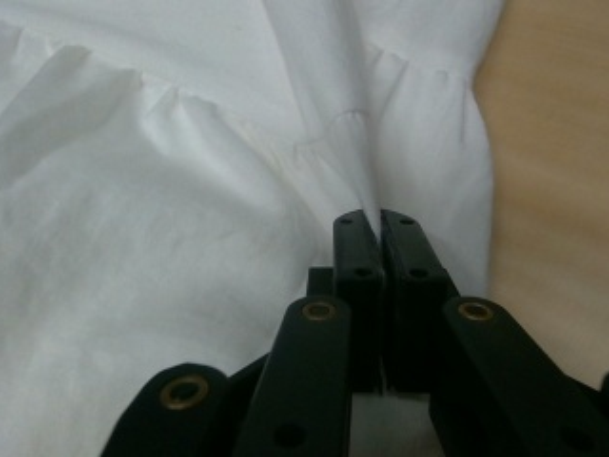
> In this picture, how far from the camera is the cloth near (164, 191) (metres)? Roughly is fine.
Approximately 0.15 metres.
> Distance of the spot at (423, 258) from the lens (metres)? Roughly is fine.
Approximately 0.08 metres.
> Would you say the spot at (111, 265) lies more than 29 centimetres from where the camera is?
No.
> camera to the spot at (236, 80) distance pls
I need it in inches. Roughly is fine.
Approximately 7 inches.
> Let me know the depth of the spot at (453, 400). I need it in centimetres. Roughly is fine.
Approximately 7 centimetres.
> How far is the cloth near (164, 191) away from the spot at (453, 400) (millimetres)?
Approximately 118 millimetres.
